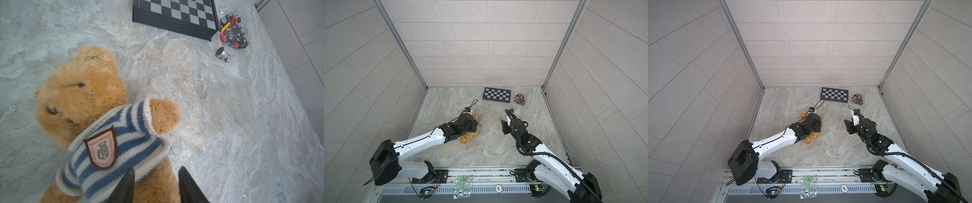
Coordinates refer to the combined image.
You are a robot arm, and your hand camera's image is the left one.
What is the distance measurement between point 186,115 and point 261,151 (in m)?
0.234

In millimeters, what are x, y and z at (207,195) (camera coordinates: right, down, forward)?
(105, 170, 233)

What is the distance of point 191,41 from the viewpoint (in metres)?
0.339

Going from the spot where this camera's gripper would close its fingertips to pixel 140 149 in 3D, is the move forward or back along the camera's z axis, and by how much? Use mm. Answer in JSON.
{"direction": "forward", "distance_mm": 22}

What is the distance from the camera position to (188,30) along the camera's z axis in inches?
12.82

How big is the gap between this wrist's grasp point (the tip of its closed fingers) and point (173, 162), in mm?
152

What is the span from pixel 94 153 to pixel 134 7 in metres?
0.318

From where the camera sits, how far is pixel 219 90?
31.9cm

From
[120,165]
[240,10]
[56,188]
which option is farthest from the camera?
[240,10]

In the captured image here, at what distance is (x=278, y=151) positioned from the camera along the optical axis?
1.059 feet

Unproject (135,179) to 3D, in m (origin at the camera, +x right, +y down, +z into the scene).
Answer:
(-0.019, 0.059, 0.101)

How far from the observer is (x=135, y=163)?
0.111m

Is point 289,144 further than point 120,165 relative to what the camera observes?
Yes

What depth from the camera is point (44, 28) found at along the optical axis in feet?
0.759

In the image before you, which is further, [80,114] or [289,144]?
[289,144]

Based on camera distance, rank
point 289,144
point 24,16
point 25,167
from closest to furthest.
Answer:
point 25,167, point 24,16, point 289,144

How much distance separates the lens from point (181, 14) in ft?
0.989

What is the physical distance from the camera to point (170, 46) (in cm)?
31.2

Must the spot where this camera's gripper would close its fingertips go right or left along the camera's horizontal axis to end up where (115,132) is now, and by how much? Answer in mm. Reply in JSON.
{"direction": "left", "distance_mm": 42}

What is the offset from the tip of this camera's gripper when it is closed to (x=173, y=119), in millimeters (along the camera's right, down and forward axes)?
(20, -38, 33)

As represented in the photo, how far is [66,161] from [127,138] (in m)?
0.144

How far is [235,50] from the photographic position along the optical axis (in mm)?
386

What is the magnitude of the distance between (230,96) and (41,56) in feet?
1.486

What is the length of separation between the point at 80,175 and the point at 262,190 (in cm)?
39.0

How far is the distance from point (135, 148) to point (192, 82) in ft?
0.792

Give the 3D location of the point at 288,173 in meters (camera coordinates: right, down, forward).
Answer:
(0.366, 0.168, 0.311)

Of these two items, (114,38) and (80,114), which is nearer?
(80,114)
